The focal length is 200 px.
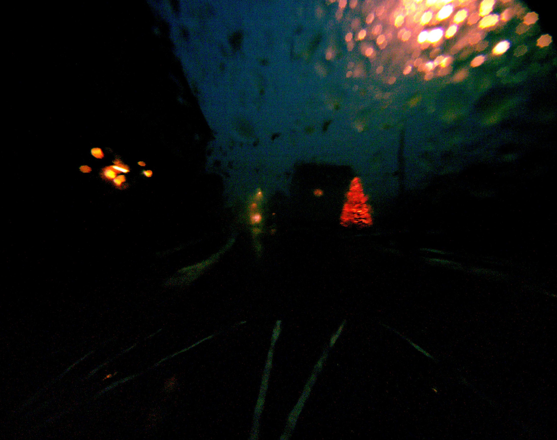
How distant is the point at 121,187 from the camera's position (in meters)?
6.60

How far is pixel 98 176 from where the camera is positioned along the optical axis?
5.66m

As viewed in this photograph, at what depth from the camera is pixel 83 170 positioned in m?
5.31

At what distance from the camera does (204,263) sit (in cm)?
703

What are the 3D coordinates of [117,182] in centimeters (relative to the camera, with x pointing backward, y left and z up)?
(-639, 530, 128)

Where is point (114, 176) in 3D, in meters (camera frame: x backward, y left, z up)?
(-6.31, 5.33, 1.46)

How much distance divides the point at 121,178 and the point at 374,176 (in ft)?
26.4

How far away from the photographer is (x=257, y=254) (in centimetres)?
924

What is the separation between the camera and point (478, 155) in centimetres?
954

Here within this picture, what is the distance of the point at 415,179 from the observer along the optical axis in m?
1.24

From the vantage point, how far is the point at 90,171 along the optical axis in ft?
17.7

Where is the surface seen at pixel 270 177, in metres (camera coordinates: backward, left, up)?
(-13.85, 0.67, 3.14)

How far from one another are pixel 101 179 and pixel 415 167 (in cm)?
766

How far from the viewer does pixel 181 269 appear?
6211 mm
